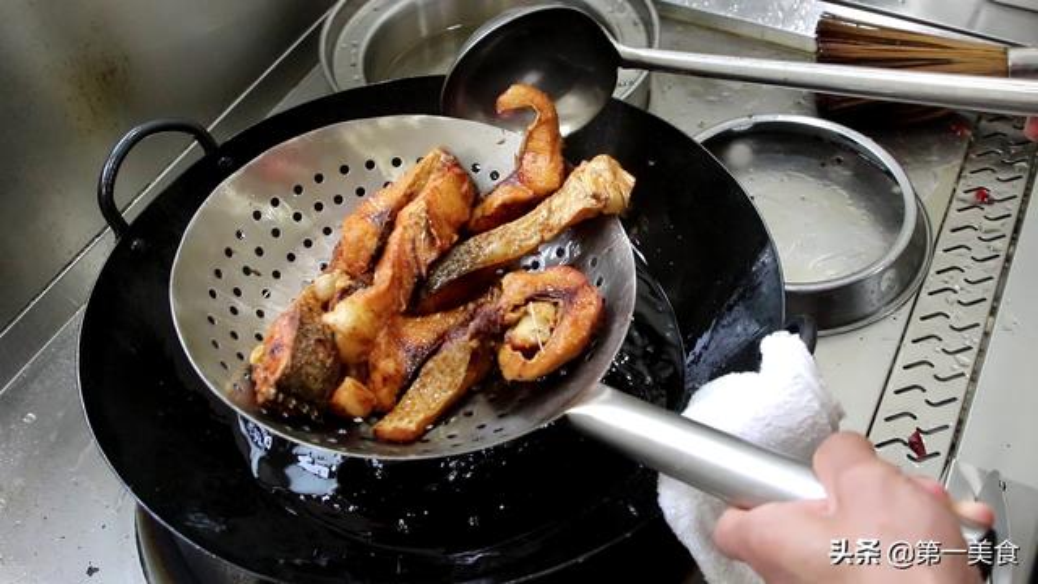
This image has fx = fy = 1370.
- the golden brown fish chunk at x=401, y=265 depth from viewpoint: 0.770m.
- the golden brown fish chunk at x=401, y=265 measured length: 0.145m.
